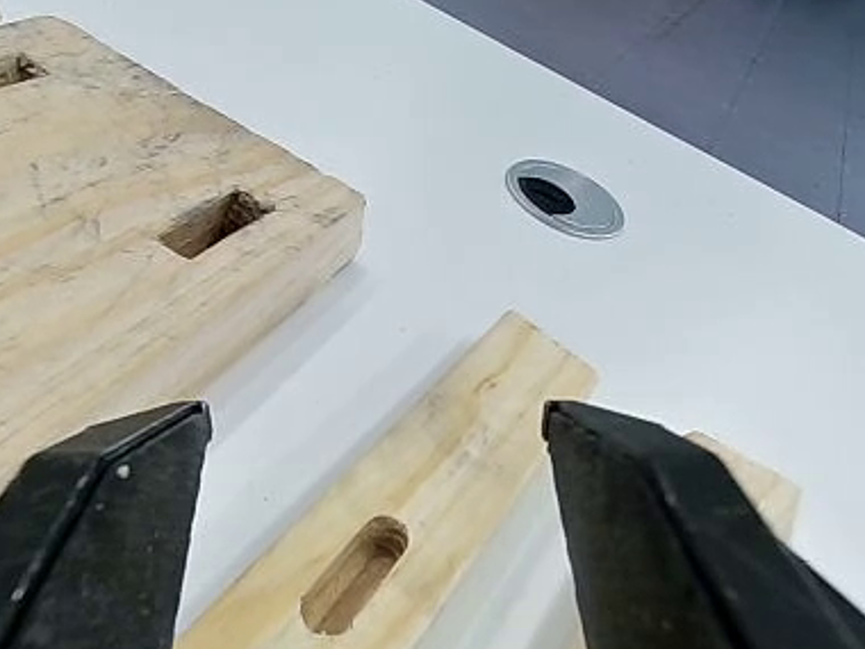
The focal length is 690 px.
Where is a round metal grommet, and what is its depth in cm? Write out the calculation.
Location: (556, 194)
Endpoints: (506, 171), (622, 229)
Size in pixels = √((622 - 506)² + (229 - 171)²) = 130 px
Real size ≈ 5.9 cm
Distance = focal length × real size / size in pixels = 690 × 5.9 / 130 = 31.3 cm
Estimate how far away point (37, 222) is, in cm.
17.8
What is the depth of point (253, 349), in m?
0.21
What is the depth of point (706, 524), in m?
0.06
